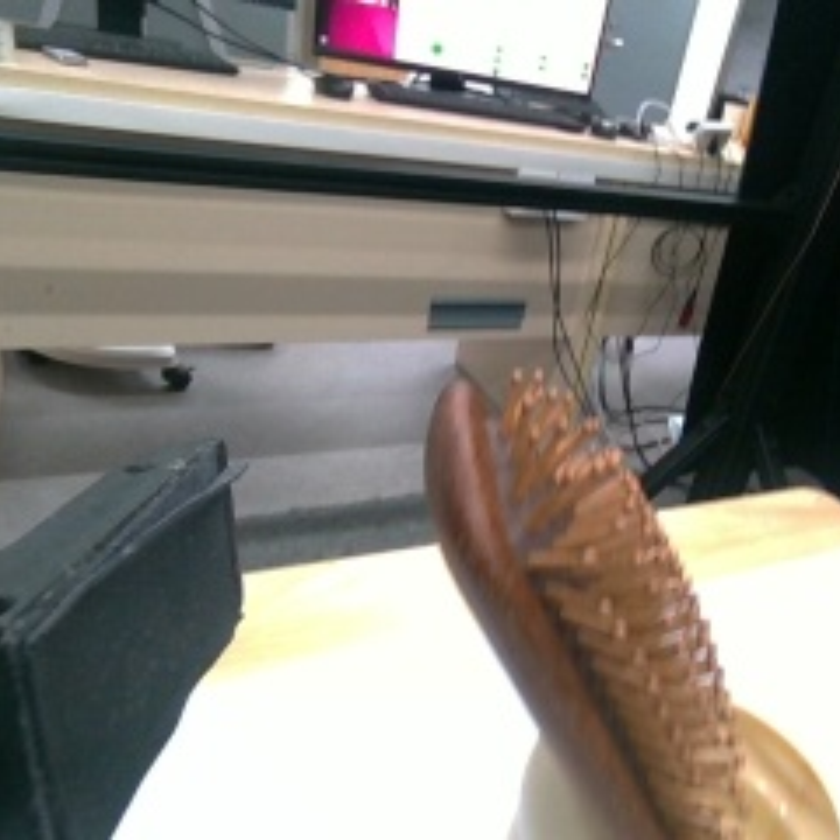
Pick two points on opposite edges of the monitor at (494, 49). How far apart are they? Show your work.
Real size ≈ 61.8 cm
Edge pixels: (316, 49), (600, 49)
Size in the image = 600 - 316 = 284 px
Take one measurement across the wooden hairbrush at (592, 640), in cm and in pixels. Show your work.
Real size ≈ 4.1 cm
Edge pixels: (519, 686), (686, 583)
Size in the image = sqrt((686 - 519)^2 + (686 - 583)^2) = 196 px
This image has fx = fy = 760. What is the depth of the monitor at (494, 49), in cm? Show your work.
Depth = focal length * real size / size in the image = 760 * 61.8 / 284 = 165.4 cm
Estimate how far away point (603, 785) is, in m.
0.15
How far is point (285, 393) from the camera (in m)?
1.90
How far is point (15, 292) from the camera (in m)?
1.17
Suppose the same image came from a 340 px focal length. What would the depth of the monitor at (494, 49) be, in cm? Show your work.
Depth = focal length * real size / size in the image = 340 * 61.8 / 284 = 74.0 cm
